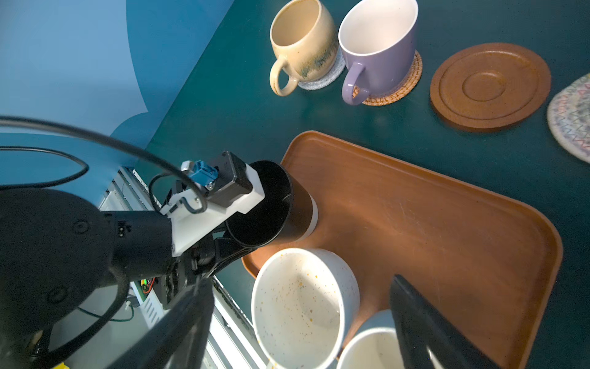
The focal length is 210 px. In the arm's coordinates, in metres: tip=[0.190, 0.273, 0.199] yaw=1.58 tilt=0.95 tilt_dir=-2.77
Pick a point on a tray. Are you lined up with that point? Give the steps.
Tray: at (415, 224)
Where the gripper would land if lowered straight down: (352, 274)
Gap right in the picture: about 0.067 m
Gap up in the picture: about 0.048 m
Picture right, in the arm's axes = (cos(yaw), sin(yaw)) = (cos(1.58), sin(1.58)) = (-0.009, 1.000)
Picture up, in the arm's axes = (-sin(yaw), cos(yaw)) = (-1.000, -0.009)
Move = gap right * picture right + gap up * picture up = 0.067 * (-0.009, 1.000) + 0.048 * (-1.000, -0.009) = (-0.049, 0.067) m
Goal = tip + move = (0.190, 0.273) + (-0.049, 0.067) = (0.141, 0.340) m
Length of the move = sqrt((-0.049)^2 + 0.067^2) = 0.083 m
Lined up (within 0.02 m)? 0.083 >= 0.02, so no
